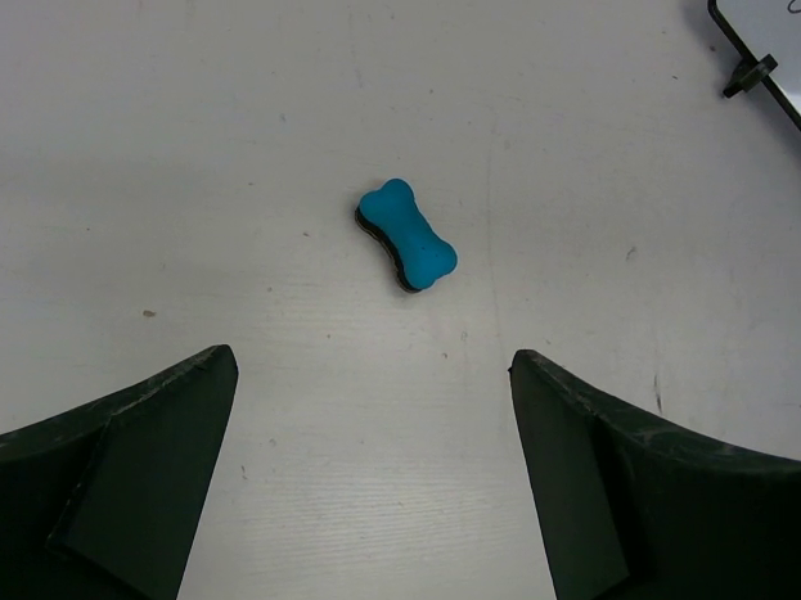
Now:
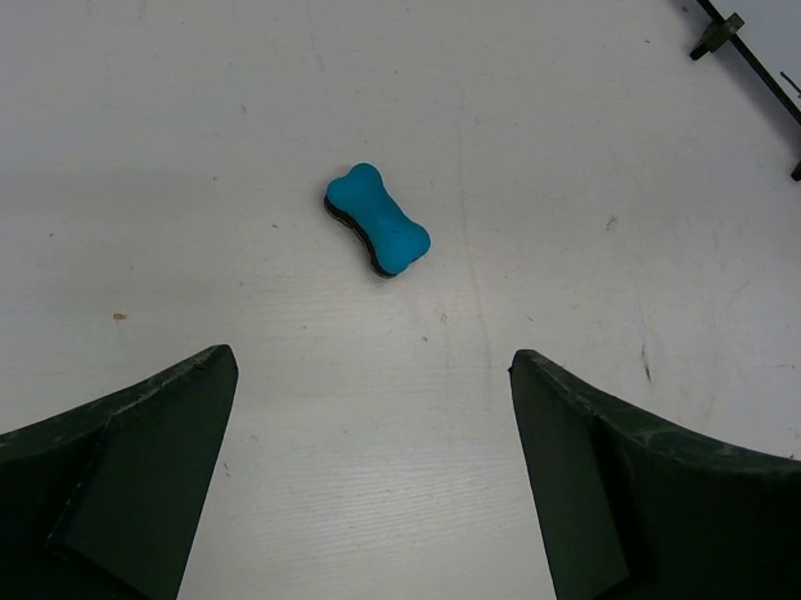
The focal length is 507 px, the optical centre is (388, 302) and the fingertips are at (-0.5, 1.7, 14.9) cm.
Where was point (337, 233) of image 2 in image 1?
[366, 245]
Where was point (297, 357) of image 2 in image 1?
[320, 365]
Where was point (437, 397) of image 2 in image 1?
[454, 414]
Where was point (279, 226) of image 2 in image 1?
[310, 235]
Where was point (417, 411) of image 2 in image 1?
[433, 426]
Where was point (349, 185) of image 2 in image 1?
[381, 199]
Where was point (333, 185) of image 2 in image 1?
[366, 198]
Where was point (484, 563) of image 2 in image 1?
[490, 581]
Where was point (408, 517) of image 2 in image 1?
[418, 530]
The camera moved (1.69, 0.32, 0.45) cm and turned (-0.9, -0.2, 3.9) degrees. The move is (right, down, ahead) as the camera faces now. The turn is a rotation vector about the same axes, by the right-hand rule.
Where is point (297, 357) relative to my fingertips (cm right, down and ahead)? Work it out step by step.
Same point in image 1: (320, 365)
Lens distortion: small
With the camera's turn undone = (320, 365) rotated by (0.9, 0.2, -3.9) degrees = (326, 361)
Parallax in x = 326 − 297 = 29 px
Pixels from centre = 326 − 388 = -62 px
Depth = (focal length × move right − pixels from centre × move ahead) / parallax = (507 × 1.69 − (-62) × 0.45) / 29 = (856.83 − (-27.9)) / 29 = 884.73 / 29 = 30.5 cm
Right of the camera = (x − centre x) × depth / focal length = (297 − 388) × 30.5 / 507 = -5.5 cm
Down from the camera = (y − centre y) × depth / focal length = (357 − 302) × 30.5 / 507 = 3.3 cm
Offset = (right, down, depth) − fingertips = (-5.5, 3.3, 30.5) − (-0.5, 1.7, 14.9) = (-5.0, 1.6, 15.6) cm
Between the fingers? no
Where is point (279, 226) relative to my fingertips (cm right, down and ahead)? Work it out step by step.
Same point in image 1: (310, 235)
Lens distortion: small
With the camera's turn undone = (310, 235) rotated by (0.9, 0.2, -3.9) degrees = (307, 232)
Parallax in x = 307 − 279 = 28 px
Pixels from centre = 307 − 388 = -81 px
Depth = (focal length × move right − pixels from centre × move ahead) / parallax = (507 × 1.69 − (-81) × 0.45) / 28 = (856.83 − (-36.45)) / 28 = 893.28 / 28 = 31.9 cm
Right of the camera = (x − centre x) × depth / focal length = (279 − 388) × 31.9 / 507 = -6.9 cm
Down from the camera = (y − centre y) × depth / focal length = (226 − 302) × 31.9 / 507 = -4.8 cm
Offset = (right, down, depth) − fingertips = (-6.9, -4.8, 31.9) − (-0.5, 1.7, 14.9) = (-6.4, -6.5, 17.0) cm
Between the fingers? no
